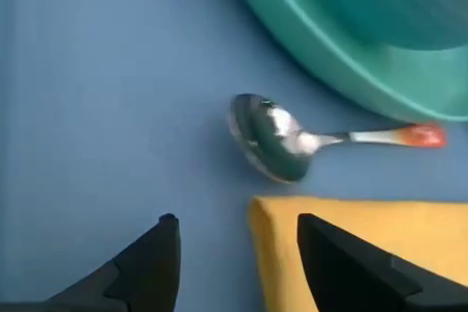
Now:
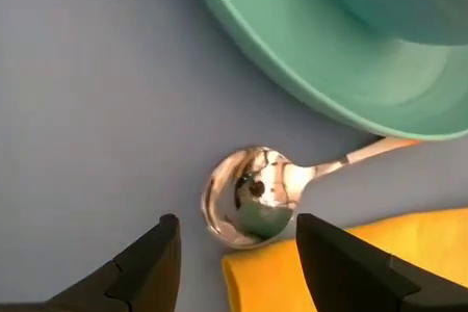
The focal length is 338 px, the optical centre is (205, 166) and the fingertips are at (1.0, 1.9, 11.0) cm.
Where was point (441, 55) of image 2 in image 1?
[420, 62]
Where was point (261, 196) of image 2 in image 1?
[283, 142]
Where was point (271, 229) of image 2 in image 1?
[294, 172]
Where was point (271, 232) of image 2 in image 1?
[294, 175]
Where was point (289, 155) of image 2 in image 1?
[301, 121]
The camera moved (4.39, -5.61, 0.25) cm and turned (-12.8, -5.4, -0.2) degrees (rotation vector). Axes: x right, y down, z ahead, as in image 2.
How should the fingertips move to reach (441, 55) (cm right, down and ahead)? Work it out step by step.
In image 1: (420, 62)
Lens distortion: small
Without the rotation = (420, 62) rotated by (12.8, 5.4, 0.2) degrees = (495, -39)
Parallax in y = -39 - 55 = -94 px
Pixels from centre = -39 - 166 = -205 px
Depth = (focal length * move down - pixels from centre * move ahead) / parallax = (338 * (-5.61) - (-205) * 0.25) / (-94) = (-1896.18 - (-51.25)) / (-94) = -1844.93 / (-94) = 19.6 cm
Right of the camera: about 13.9 cm
Down from the camera: about -6.6 cm
From the fingertips = (right, down, depth) - fingertips = (13.9, -6.6, 19.6) - (1.0, 1.9, 11.0) = (12.9, -8.5, 8.6) cm
Between the fingers? no
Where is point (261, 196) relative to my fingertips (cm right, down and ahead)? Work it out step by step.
In image 1: (283, 142)
Lens distortion: small
Without the rotation = (283, 142) rotated by (12.8, 5.4, 0.2) degrees = (322, 62)
Parallax in y = 62 - 196 = -134 px
Pixels from centre = 62 - 166 = -104 px
Depth = (focal length * move down - pixels from centre * move ahead) / parallax = (338 * (-5.61) - (-104) * 0.25) / (-134) = (-1896.18 - (-26)) / (-134) = -1870.18 / (-134) = 14.0 cm
Right of the camera = (x - centre x) * depth / focal length = (261 - 205) * 14.0 / 338 = 2.3 cm
Down from the camera = (y - centre y) * depth / focal length = (196 - 166) * 14.0 / 338 = 1.2 cm
From the fingertips = (right, down, depth) - fingertips = (2.3, 1.2, 14.0) - (1.0, 1.9, 11.0) = (1.3, -0.7, 3.0) cm
Between the fingers? no
